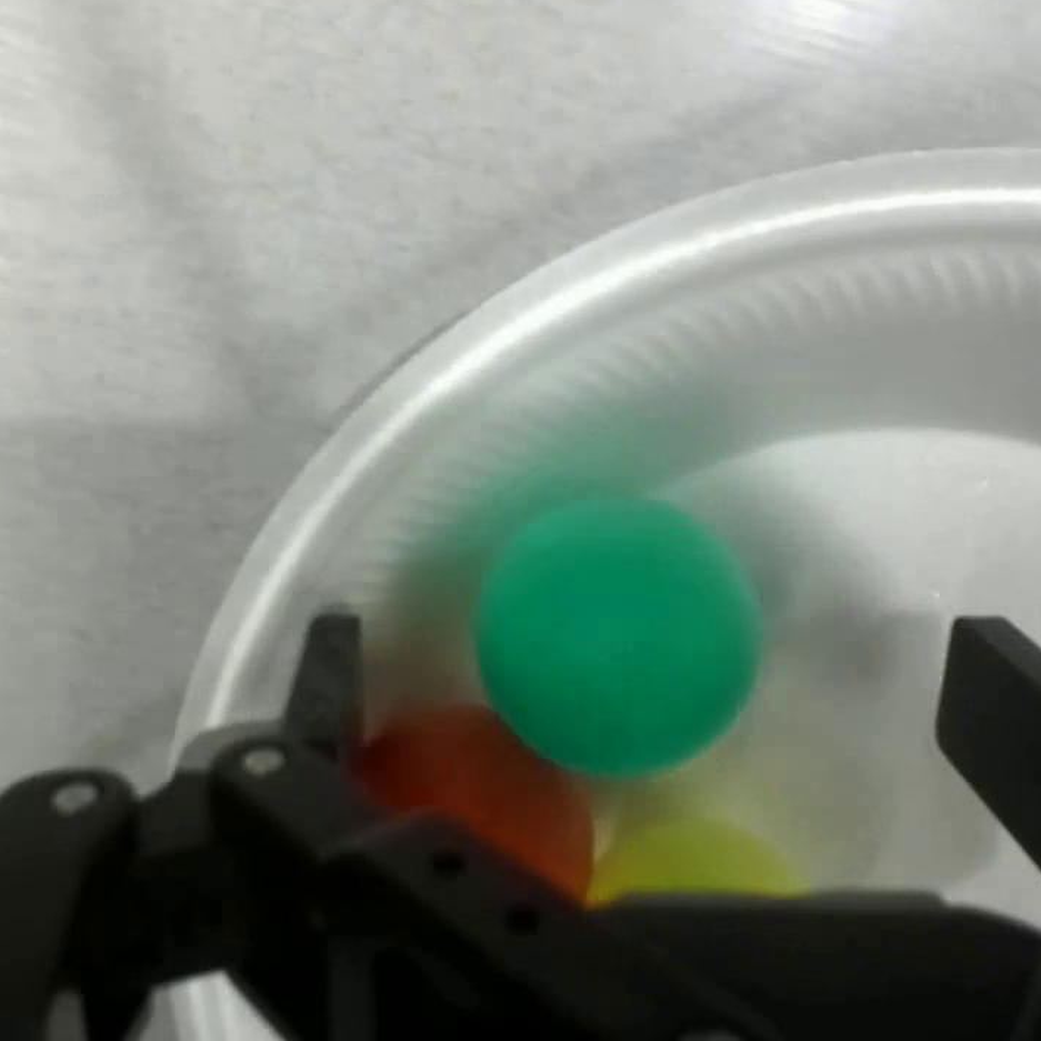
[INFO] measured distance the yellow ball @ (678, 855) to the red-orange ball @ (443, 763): 50 millimetres.
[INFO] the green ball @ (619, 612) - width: 39 millimetres.
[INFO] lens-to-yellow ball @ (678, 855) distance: 175 millimetres.
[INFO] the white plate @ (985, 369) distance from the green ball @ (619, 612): 64 millimetres.
